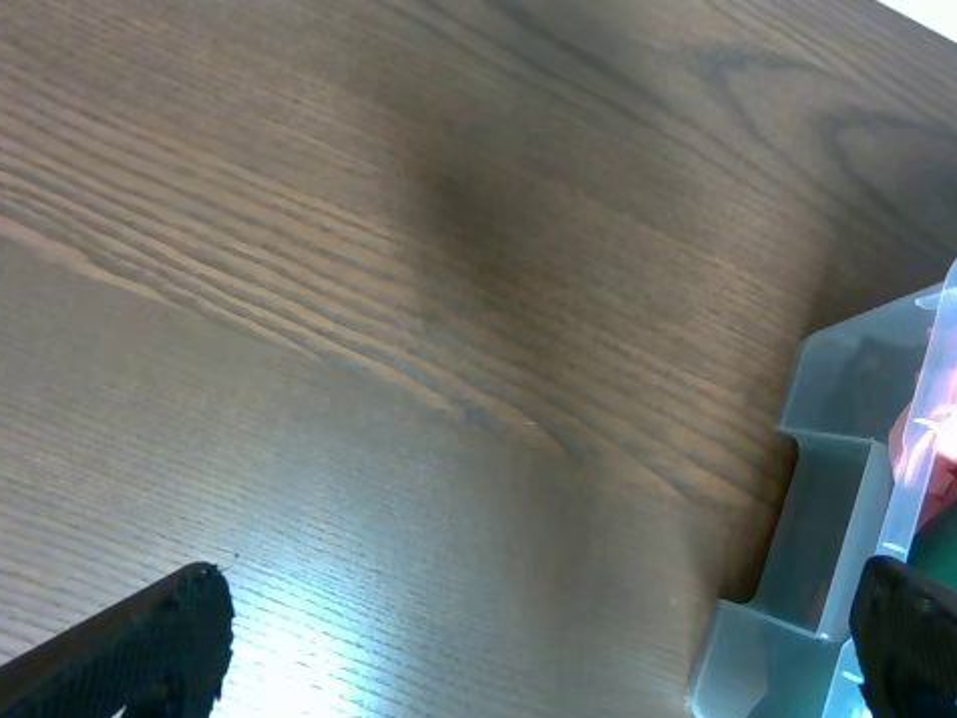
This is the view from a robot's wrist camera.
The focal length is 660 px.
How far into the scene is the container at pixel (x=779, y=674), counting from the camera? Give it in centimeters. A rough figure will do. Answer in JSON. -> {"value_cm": 31}
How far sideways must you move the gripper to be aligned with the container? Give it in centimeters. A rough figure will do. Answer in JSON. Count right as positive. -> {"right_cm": 12}
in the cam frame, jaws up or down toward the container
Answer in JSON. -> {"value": "down"}
